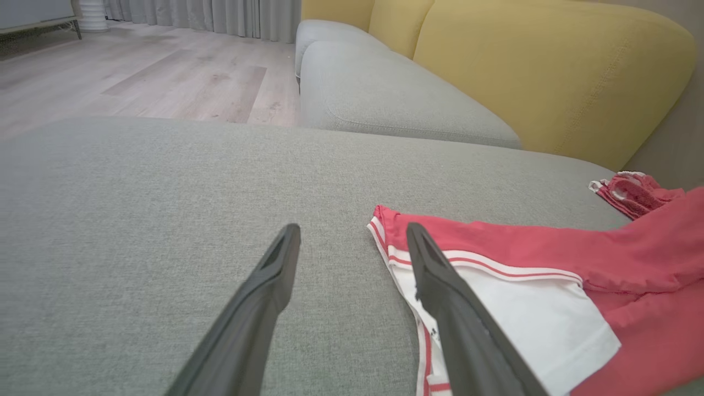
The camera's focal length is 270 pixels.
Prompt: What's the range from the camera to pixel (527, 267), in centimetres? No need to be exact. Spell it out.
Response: Twenty-two centimetres

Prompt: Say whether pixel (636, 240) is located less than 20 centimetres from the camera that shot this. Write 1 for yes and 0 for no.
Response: 0

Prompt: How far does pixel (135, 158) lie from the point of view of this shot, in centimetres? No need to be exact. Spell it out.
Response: Twenty-eight centimetres

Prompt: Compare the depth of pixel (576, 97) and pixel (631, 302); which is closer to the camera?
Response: Pixel (631, 302)

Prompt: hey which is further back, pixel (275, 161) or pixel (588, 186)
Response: Pixel (588, 186)

